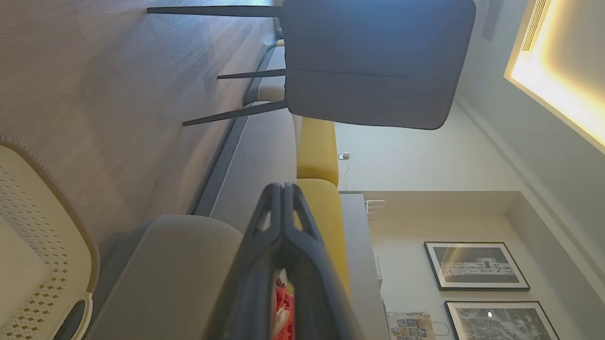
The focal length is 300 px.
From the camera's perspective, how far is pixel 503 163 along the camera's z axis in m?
2.90

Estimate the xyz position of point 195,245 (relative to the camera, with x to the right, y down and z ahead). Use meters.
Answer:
(-0.227, 0.160, 0.627)

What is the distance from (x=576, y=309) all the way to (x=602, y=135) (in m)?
1.22

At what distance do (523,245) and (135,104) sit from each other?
9.669 ft

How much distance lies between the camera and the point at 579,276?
196.1cm

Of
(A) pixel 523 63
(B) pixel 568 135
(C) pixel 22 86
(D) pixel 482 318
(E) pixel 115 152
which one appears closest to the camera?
(C) pixel 22 86

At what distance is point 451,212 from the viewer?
8.925 ft

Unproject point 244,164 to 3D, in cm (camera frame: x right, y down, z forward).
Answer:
(-24.9, -2.4, 126.2)

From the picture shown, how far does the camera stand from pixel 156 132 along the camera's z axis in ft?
2.92

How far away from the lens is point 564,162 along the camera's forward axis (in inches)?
93.80

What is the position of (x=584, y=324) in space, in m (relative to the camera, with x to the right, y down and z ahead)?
(1.789, 0.985, 1.900)

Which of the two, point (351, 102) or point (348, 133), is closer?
point (351, 102)

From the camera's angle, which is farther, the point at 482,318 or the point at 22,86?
the point at 482,318

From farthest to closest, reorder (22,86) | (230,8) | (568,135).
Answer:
1. (568,135)
2. (230,8)
3. (22,86)

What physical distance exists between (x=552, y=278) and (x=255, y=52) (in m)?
2.77

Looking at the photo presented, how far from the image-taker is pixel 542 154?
262.4 centimetres

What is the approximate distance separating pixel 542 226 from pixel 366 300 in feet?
5.25

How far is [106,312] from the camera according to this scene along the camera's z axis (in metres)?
0.51

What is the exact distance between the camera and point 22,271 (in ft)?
1.35

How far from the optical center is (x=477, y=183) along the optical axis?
265.0 centimetres

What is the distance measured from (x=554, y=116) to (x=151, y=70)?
3.05m

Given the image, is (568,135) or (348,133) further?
(348,133)

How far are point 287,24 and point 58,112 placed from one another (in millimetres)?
637
